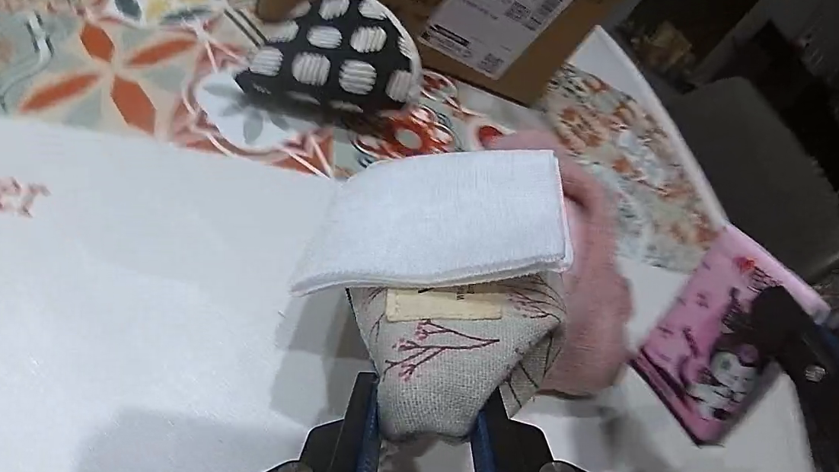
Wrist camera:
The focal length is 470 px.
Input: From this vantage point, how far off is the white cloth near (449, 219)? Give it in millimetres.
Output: ~121 mm.
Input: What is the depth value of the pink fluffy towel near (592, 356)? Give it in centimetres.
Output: ~18.2 cm.
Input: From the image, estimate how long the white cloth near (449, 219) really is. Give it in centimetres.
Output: ~6.7 cm.
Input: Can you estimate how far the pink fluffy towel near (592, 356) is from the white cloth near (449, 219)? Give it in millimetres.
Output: ~100 mm.
